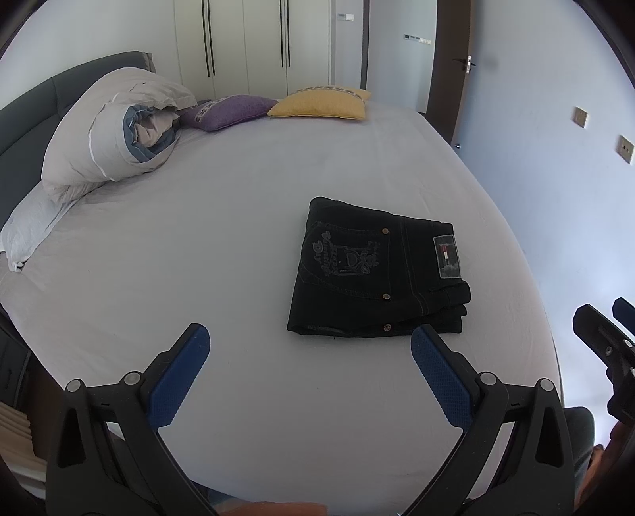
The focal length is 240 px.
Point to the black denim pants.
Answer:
(377,274)

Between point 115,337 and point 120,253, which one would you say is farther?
point 120,253

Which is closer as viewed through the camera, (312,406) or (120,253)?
(312,406)

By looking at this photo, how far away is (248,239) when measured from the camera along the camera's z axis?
449 mm

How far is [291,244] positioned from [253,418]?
29.4 centimetres

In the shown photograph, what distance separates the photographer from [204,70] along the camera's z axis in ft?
7.046

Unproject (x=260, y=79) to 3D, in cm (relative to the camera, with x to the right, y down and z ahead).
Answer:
(-61.9, -213.0, 231.8)

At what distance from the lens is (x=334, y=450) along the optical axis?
22.4cm

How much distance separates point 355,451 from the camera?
0.221 meters

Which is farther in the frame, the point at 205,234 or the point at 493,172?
the point at 493,172

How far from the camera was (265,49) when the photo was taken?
2026mm

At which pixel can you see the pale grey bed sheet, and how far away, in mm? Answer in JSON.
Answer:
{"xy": [238, 222], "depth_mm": 484}

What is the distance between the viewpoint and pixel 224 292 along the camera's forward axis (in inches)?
14.62

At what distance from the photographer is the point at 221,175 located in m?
0.629

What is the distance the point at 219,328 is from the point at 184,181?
49.4 cm

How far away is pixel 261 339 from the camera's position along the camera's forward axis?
32.5cm

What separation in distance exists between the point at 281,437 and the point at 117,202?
78.5cm

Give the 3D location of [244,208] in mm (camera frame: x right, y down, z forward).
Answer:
(-149, -109, 519)

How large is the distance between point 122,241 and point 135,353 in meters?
0.312
